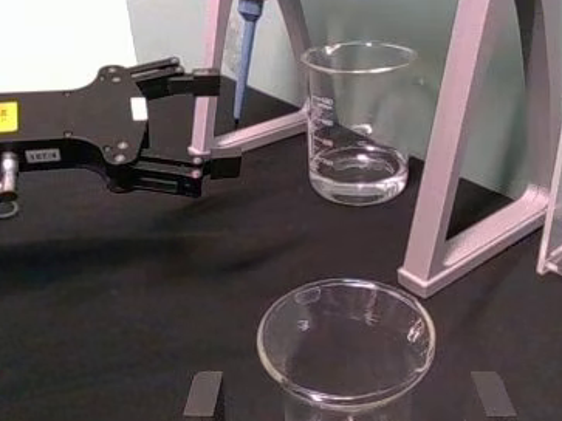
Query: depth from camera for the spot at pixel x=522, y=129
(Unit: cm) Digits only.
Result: 47.4
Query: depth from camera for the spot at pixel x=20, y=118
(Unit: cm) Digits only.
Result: 34.9
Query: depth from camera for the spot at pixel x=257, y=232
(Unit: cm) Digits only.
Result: 47.8
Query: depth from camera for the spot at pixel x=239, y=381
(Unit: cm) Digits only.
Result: 34.1
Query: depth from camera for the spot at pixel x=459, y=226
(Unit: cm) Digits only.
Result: 46.8
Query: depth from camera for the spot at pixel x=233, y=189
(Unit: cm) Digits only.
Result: 54.4
